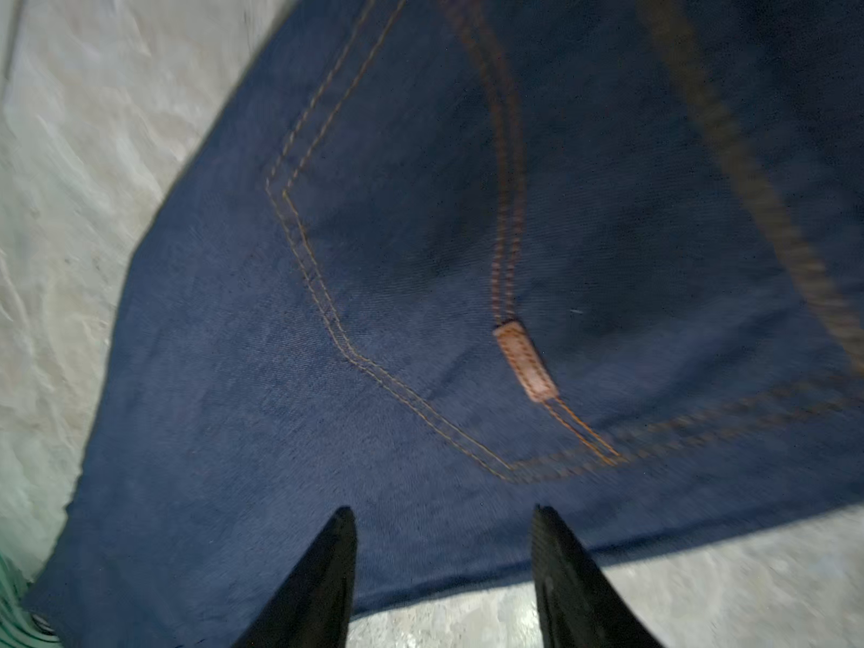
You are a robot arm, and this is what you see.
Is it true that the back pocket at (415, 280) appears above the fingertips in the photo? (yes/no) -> Yes.
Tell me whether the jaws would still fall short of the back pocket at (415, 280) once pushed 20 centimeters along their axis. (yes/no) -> No.
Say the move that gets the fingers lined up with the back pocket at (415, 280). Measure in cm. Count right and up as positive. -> (-0.8, +3.7)
